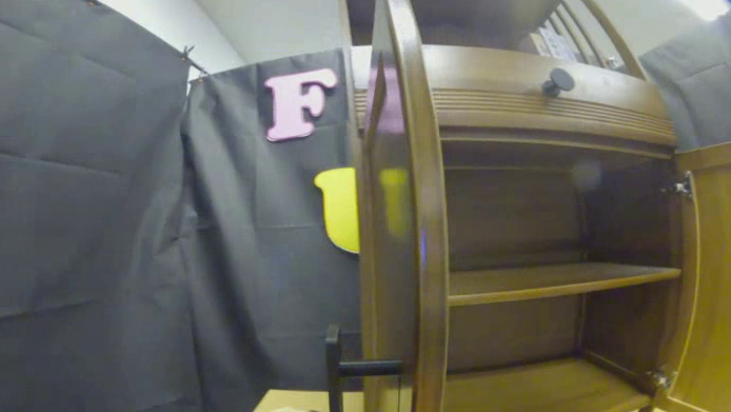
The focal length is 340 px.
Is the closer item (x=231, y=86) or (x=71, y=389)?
(x=71, y=389)

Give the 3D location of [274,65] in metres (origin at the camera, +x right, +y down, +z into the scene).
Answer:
(-0.423, -0.813, 1.519)

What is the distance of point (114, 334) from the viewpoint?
72.1 cm

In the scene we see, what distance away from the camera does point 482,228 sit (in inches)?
29.89

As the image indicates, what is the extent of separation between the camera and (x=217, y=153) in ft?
4.47

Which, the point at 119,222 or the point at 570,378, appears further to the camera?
the point at 119,222

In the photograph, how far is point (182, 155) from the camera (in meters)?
1.32

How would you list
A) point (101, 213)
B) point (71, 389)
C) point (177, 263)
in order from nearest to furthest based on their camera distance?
1. point (71, 389)
2. point (101, 213)
3. point (177, 263)

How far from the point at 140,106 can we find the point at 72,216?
2.049 ft

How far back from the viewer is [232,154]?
4.594 feet

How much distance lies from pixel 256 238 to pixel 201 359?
2.030 feet

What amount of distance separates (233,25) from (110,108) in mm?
1713

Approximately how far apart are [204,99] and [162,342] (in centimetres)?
125.5

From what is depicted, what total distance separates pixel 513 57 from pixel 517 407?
0.71 meters

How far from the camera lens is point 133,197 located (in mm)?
969

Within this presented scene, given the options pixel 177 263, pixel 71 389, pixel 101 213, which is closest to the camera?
pixel 71 389

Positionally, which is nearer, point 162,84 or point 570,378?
point 570,378

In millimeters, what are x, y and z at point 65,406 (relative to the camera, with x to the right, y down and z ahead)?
(-764, 559, 451)

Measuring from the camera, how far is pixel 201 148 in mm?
1319

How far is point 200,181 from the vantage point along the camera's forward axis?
1276mm

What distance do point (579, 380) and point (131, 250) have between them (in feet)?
4.43

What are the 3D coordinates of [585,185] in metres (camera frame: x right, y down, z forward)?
(0.589, -0.083, 0.767)

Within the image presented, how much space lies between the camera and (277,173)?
1379mm
